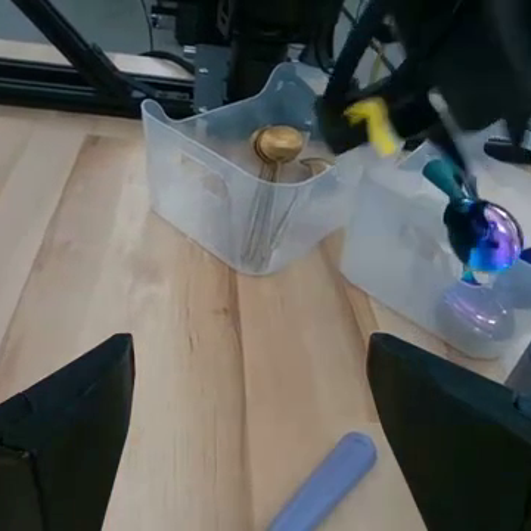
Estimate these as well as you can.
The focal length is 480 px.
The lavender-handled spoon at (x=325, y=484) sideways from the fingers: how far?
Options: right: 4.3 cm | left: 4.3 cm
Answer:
right: 4.3 cm
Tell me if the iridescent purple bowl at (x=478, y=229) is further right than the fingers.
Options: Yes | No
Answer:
Yes
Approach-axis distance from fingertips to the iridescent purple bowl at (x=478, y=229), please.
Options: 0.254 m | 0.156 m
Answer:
0.156 m
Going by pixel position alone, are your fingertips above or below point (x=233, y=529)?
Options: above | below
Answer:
above
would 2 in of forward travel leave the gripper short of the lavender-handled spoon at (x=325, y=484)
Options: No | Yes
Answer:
Yes
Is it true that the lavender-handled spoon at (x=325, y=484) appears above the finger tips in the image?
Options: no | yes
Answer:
no
